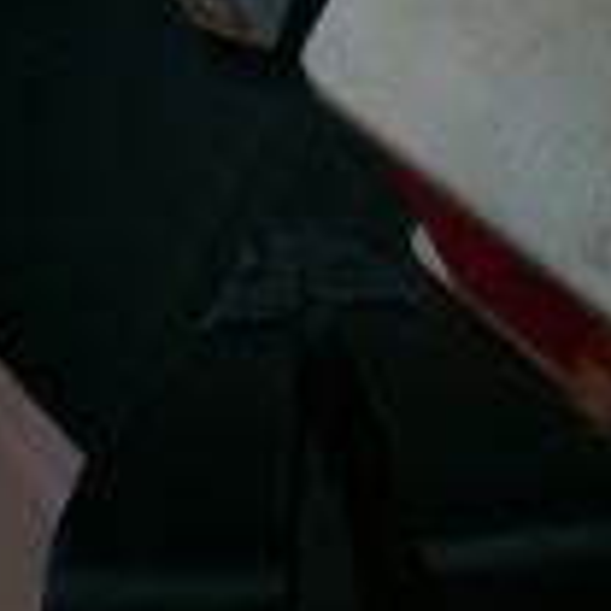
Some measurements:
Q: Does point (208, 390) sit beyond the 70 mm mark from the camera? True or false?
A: True
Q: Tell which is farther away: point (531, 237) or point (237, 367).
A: point (531, 237)
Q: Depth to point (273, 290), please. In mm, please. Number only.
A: 120
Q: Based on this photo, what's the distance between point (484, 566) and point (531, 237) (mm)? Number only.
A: 109
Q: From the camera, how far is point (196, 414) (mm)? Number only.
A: 93
